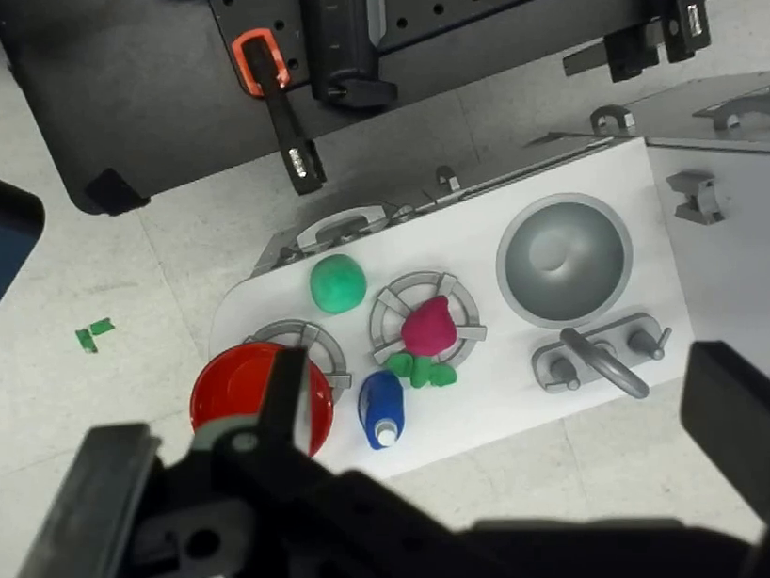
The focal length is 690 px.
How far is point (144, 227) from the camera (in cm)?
125.3
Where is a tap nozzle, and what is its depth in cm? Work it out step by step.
Location: (607, 363)
Edge pixels: (562, 332), (647, 395)
Size in the image = √((647 − 562)² + (395 − 332)²) = 106 px
Physical size ≈ 12.2 cm
Depth = focal length × physical size ÷ size in the image = 690 × 12.2 ÷ 106 = 79.4 cm
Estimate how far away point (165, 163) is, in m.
0.486
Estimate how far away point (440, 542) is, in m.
0.084
